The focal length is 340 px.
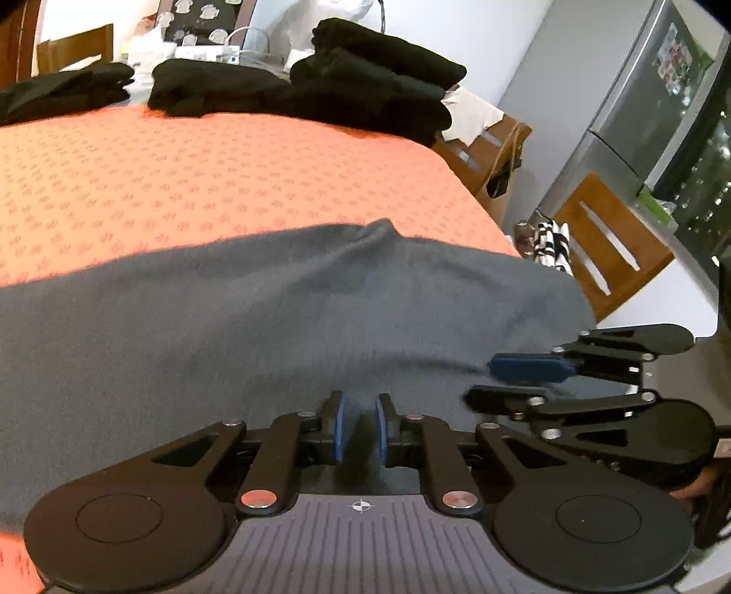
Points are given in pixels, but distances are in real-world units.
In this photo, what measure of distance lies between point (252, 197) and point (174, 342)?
0.181m

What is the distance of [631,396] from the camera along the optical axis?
0.416 ft

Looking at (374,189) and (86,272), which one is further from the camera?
(374,189)

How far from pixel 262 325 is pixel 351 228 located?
0.114 m

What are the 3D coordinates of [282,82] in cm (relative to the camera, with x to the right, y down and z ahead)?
(-12.5, -37.4, 44.2)

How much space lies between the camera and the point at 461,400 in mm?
197

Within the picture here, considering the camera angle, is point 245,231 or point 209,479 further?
point 245,231

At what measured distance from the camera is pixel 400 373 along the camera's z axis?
19.2 centimetres

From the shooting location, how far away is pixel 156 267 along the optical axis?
0.171 metres

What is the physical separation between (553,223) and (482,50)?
86.7 centimetres

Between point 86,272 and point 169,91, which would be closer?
point 86,272

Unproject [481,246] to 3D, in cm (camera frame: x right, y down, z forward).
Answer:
(13.9, -8.2, 37.6)

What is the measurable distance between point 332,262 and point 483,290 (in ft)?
0.426

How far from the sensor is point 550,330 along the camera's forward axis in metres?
0.274

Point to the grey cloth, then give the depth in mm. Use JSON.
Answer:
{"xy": [274, 310], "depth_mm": 181}

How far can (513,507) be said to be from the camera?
56 millimetres

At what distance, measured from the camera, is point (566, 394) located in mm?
241

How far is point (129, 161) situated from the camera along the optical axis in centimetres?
26.3
